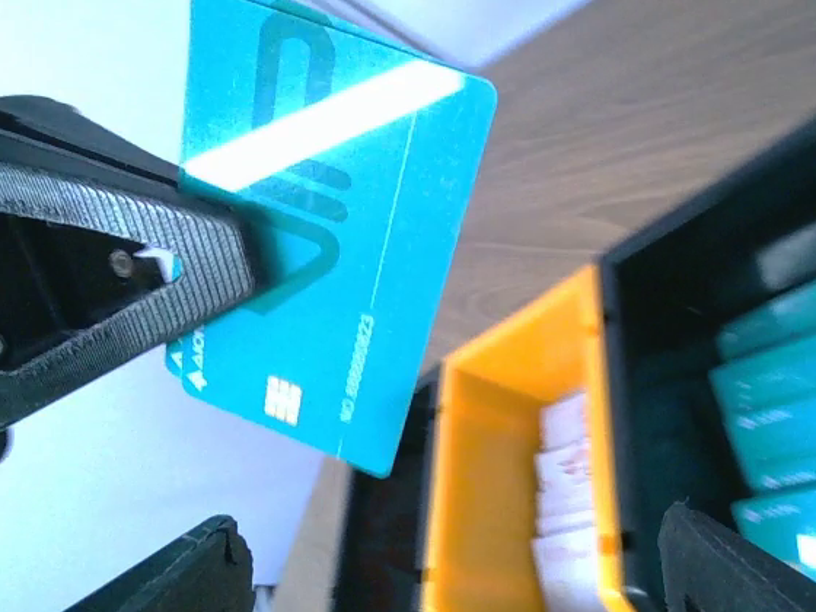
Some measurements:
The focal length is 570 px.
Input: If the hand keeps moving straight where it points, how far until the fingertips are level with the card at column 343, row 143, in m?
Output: Approximately 0.034 meters
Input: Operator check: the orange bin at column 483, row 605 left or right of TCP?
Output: Right
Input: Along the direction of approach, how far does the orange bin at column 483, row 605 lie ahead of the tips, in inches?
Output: Approximately 4.9 inches
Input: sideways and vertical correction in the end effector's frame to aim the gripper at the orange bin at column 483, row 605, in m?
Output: 0.014 meters to the right; 0.165 meters down
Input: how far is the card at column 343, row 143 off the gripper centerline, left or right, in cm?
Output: 2.0 centimeters to the left
